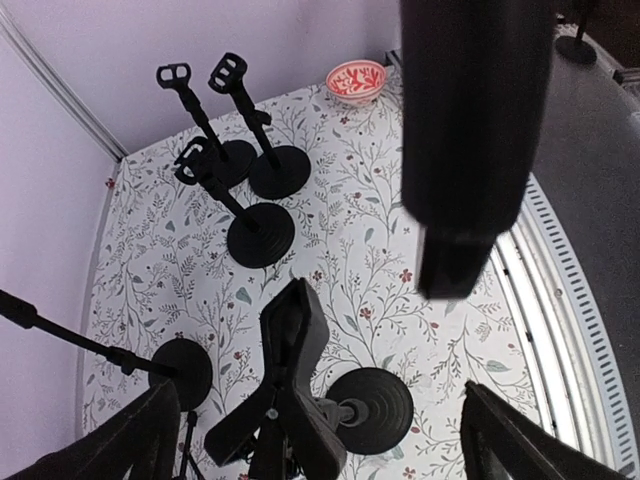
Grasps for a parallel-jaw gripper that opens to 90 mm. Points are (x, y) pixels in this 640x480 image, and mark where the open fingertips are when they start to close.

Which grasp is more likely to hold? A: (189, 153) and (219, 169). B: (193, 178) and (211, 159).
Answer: A

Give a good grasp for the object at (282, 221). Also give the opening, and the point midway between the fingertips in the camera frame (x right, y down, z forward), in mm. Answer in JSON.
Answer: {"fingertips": [[173, 186], [224, 145]], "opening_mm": 77, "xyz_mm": [-138, -82, 378]}

